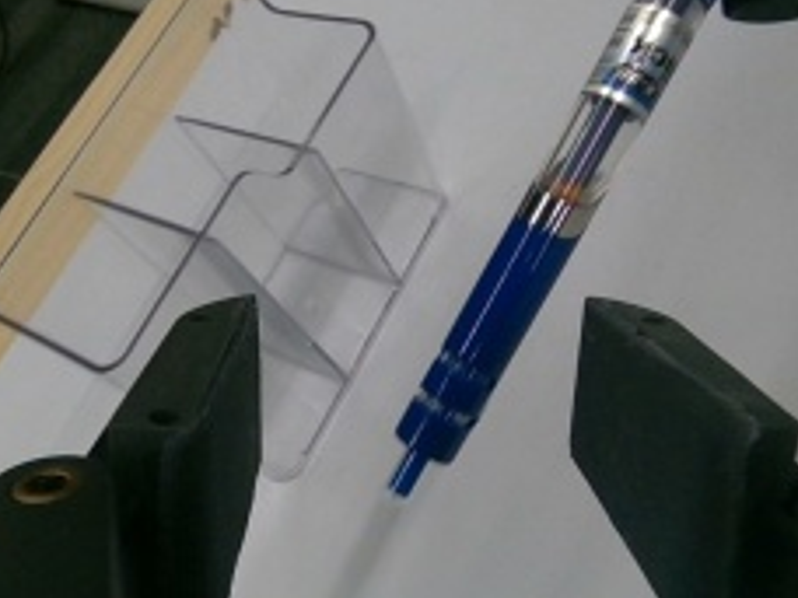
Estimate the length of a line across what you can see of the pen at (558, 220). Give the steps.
Actual size ≈ 1.1 cm
Endpoints: (523, 200), (581, 233)
Size in pixels = sqrt((581 - 523)^2 + (233 - 200)^2) = 67 px
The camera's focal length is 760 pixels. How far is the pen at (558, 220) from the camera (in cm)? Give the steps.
Distance = focal length * actual size / size in pixels = 760 * 1.1 / 67 = 12.5 cm
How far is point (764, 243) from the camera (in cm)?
24.6
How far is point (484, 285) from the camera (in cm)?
12.8
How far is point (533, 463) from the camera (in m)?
0.243
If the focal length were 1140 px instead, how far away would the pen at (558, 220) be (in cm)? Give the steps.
Distance = focal length * actual size / size in pixels = 1140 * 1.1 / 67 = 18.7 cm
